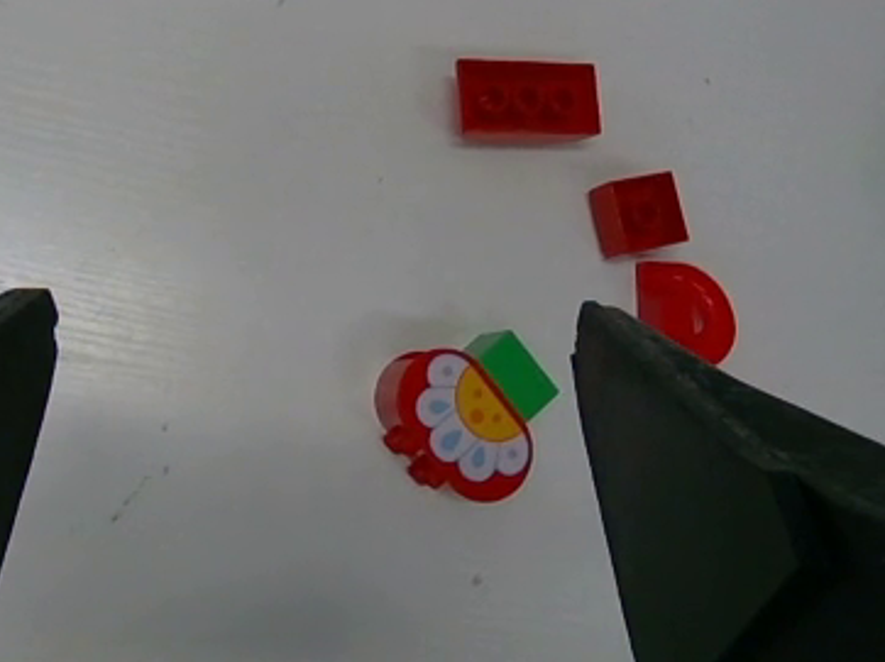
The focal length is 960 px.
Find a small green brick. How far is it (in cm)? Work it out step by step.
Location: (512, 367)
Edges: (483, 334), (543, 405)
Apparent size = sqrt((543 - 483)**2 + (405 - 334)**2) = 93 px
Real size ~ 3.5 cm
Distance from the camera = focal length * real size / apparent size = 960 * 3.5 / 93 = 36.1 cm
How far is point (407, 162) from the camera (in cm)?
40.8
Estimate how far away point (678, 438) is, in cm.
10.2
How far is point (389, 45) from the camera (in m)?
0.415
